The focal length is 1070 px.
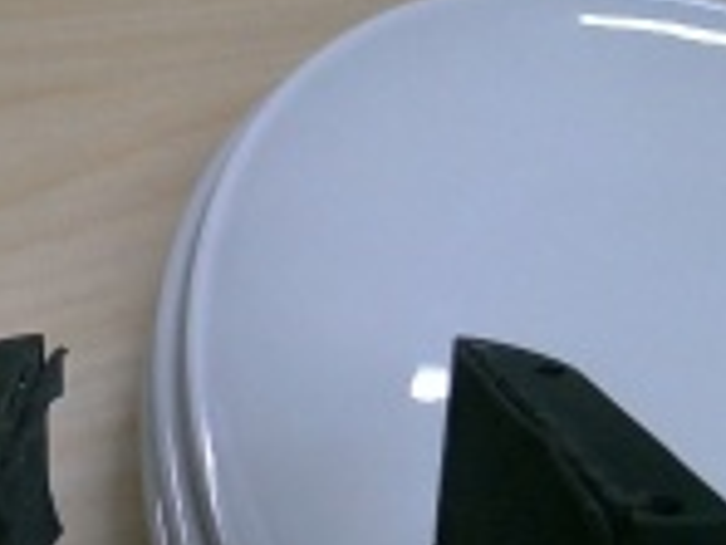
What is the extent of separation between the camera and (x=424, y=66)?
212 mm

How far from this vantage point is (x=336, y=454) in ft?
0.537

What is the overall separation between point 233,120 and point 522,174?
5.7cm

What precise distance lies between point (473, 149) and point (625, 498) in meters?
0.144

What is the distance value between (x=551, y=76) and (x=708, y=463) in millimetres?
82

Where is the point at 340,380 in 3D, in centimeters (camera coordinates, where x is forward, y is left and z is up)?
(17.3, 0.4, -1.7)

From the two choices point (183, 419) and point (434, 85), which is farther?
point (434, 85)

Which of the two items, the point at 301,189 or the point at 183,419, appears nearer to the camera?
the point at 183,419

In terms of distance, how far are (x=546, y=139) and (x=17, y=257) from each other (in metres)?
0.107

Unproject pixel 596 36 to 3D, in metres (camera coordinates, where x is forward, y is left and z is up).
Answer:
(0.233, -0.045, 0.047)

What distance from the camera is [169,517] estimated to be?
136mm

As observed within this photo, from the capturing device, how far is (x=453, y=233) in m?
0.204

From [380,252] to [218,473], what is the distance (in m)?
0.070

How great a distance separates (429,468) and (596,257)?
0.065m

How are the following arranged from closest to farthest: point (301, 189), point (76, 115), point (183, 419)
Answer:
1. point (183, 419)
2. point (301, 189)
3. point (76, 115)

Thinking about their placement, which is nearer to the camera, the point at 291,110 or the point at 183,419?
the point at 183,419

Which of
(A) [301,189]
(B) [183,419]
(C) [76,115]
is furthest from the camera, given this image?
(C) [76,115]

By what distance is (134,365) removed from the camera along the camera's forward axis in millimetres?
174

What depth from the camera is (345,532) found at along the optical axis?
157 millimetres

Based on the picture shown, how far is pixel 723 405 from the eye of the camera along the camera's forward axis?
0.675ft

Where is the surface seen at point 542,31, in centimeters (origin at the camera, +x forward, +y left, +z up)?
(22.8, -3.4, 4.7)

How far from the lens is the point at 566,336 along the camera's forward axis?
0.666 ft

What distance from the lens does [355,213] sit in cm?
19.1
